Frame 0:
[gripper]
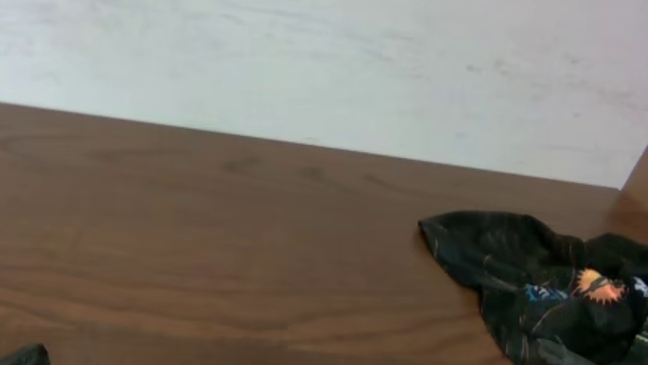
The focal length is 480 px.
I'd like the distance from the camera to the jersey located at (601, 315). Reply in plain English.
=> I'd say 0.385 m.
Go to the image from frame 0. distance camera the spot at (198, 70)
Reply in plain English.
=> 0.563 m, roughly.
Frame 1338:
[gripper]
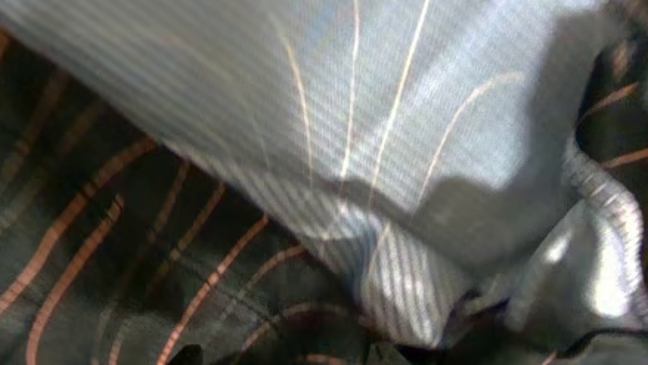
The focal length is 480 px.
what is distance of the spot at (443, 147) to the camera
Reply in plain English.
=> I'd estimate 0.110 m.
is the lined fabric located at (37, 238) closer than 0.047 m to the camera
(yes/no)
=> no
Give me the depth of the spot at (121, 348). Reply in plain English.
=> 0.110 m.
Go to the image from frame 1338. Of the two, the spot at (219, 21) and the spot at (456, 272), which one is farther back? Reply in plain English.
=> The spot at (456, 272), by depth.
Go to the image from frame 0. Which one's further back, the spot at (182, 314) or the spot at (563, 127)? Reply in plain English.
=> The spot at (563, 127) is further.
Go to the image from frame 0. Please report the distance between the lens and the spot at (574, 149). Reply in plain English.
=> The spot at (574, 149) sits about 0.676 m away.
